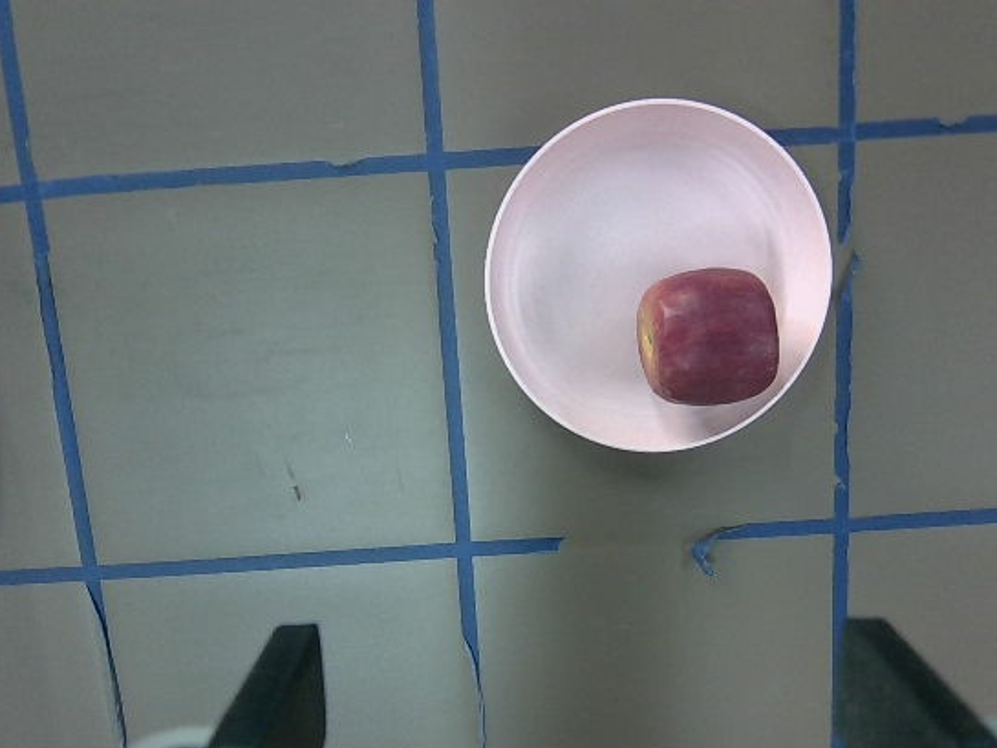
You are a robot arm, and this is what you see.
tool tip to the bowl located at [657, 187], distance please
(Unit: centimetres) Roughly is fine. Don't use digits.
thirty-nine centimetres

